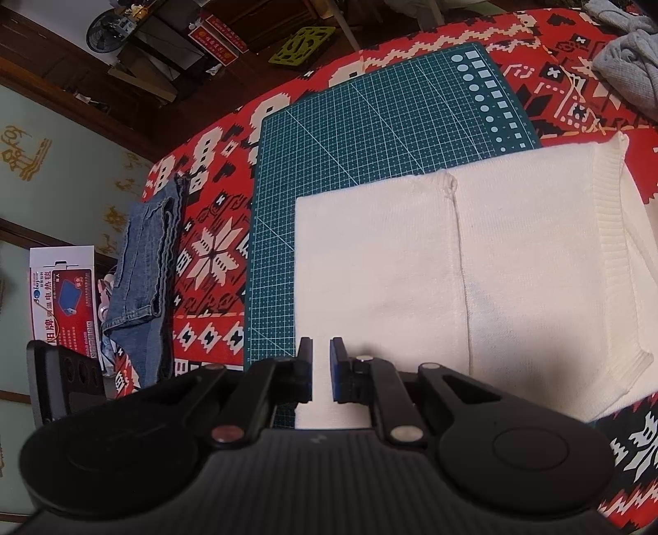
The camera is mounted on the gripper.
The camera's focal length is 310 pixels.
By my estimate, the spot at pixel (564, 151) is 0.17 m from the camera.
The white knit sweater at (452, 280) and the printed box at (62, 296) sit about 1.45 m from each other.
Out of the green cutting mat at (370, 124) and the white knit sweater at (452, 280), the one further from the camera is the green cutting mat.
The printed box at (62, 296) is at a depth of 0.98 m.
By my estimate, the spot at pixel (210, 294) is 0.36 m from the camera.
